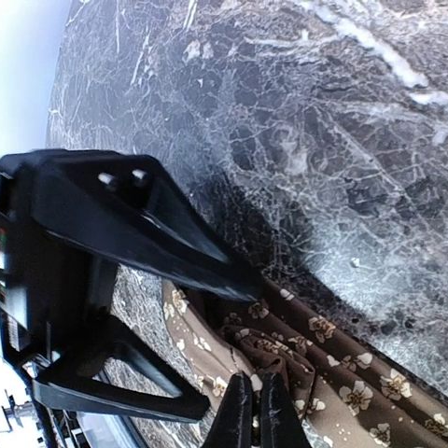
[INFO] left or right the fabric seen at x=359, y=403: right
